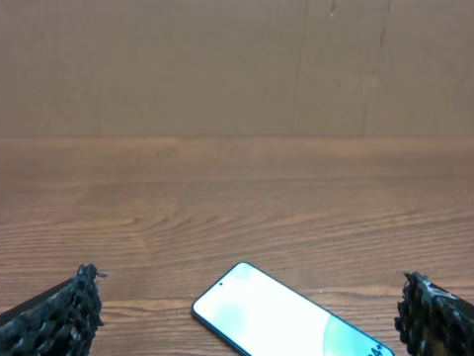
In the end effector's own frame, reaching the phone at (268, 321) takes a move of 1.2 centimetres to the right, 15.5 centimetres down and 11.8 centimetres forward.
